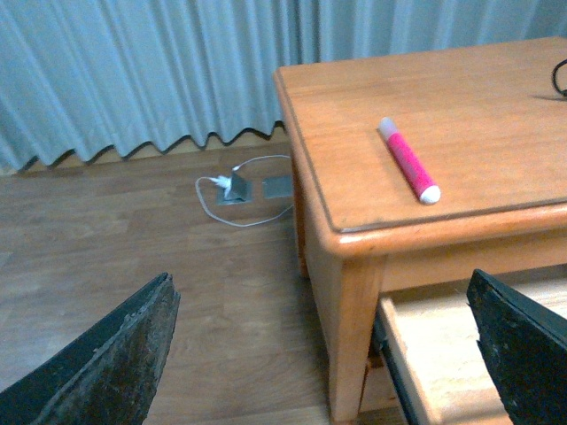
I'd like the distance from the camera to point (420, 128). It's 40.4 cm away.
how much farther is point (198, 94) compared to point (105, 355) 132.7 cm behind.
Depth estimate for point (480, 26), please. Approximately 124.2 cm.
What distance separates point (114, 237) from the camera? Its depth is about 112.3 cm.
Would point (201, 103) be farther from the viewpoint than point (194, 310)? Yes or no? Yes
